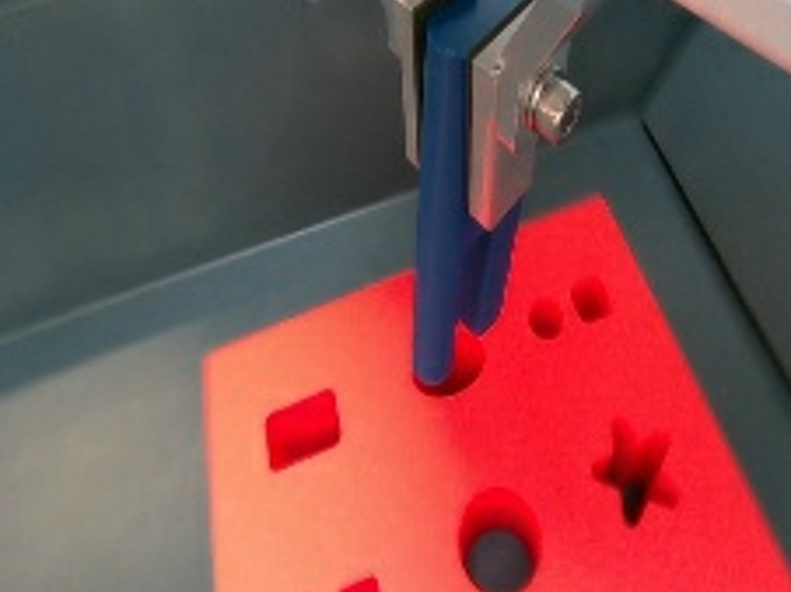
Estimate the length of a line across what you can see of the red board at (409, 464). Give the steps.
Real span: about 24.0 cm
Edge pixels: (211, 464), (736, 464)
Apparent span = 736 - 211 = 525 px
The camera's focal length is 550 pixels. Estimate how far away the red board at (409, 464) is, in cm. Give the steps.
Depth = focal length * real span / apparent span = 550 * 24.0 / 525 = 25.1 cm
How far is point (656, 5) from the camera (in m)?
0.365
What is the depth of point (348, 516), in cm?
24.3
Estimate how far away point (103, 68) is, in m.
0.297
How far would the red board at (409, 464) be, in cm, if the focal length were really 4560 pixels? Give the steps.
Depth = focal length * real span / apparent span = 4560 * 24.0 / 525 = 208.5 cm
